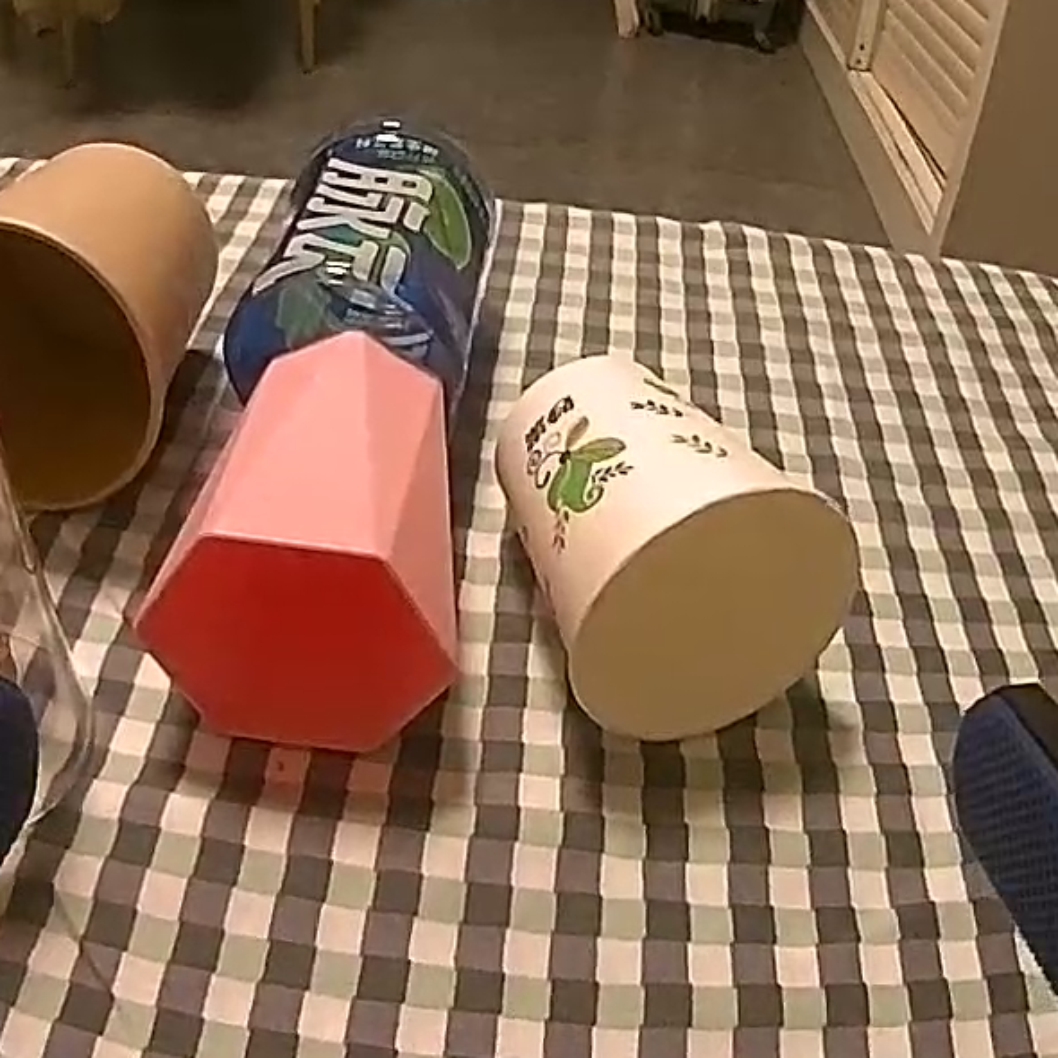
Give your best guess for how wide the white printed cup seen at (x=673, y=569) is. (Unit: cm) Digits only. 6.5
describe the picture Several cup-like containers, including a pink faceted one and a white printed one, lie on their sides on a checkered cloth next to an item with a dark blue label.
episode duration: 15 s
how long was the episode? 15 s
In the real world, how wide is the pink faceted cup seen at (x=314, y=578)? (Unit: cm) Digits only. 6.0
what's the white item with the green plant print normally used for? It looks like a paper cup, normally used for holding drinks or food.
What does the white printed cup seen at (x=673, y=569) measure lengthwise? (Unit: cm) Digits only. 9.4
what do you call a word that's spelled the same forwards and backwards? It's called a palindrome.
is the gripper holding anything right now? No, nothing between the jaws
